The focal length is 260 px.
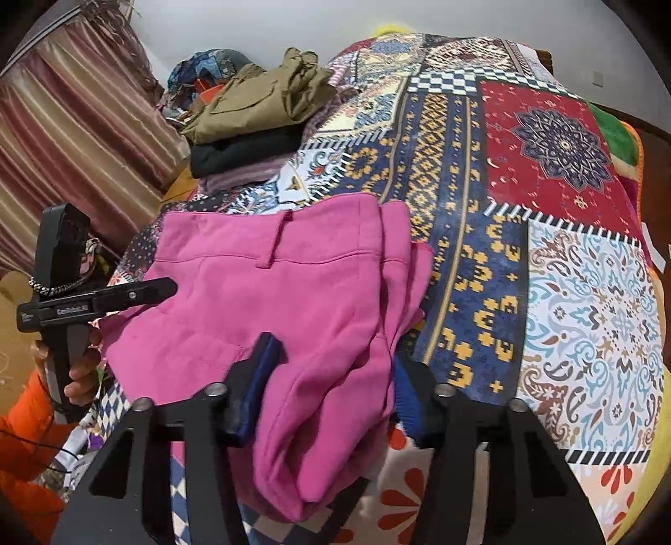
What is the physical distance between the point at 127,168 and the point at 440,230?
74.50 inches

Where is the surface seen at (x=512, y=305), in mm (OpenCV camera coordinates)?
(108, 16, 124)

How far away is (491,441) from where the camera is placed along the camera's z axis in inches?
2.40

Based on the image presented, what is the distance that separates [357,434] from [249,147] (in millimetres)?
375

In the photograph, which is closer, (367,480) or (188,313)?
(367,480)

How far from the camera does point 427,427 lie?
0.206ft

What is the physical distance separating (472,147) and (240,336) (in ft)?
0.78

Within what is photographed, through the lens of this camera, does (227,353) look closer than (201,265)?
Yes

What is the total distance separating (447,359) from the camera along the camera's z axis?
12.0 cm

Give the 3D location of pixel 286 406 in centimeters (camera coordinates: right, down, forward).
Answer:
(-1.4, 4.3, 7.9)

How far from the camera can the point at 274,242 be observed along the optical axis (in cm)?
14.6

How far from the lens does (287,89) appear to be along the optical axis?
0.893ft

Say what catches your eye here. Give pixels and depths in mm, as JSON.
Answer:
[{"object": "pink pants", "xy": [293, 302], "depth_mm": 125}]

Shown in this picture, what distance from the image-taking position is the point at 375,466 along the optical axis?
0.300ft

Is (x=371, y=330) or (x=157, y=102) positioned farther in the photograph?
(x=157, y=102)

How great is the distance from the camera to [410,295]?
0.12 metres

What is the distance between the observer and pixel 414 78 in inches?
9.88

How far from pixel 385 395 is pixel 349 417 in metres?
0.02
